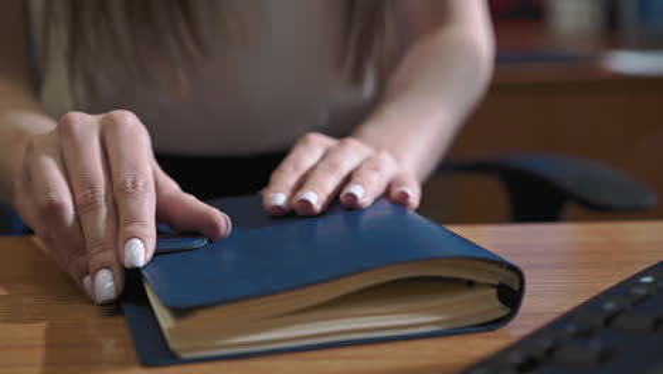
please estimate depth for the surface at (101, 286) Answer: 56.9 centimeters
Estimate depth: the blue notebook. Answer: 51.8 centimeters
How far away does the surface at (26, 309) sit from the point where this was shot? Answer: 58.3 centimeters
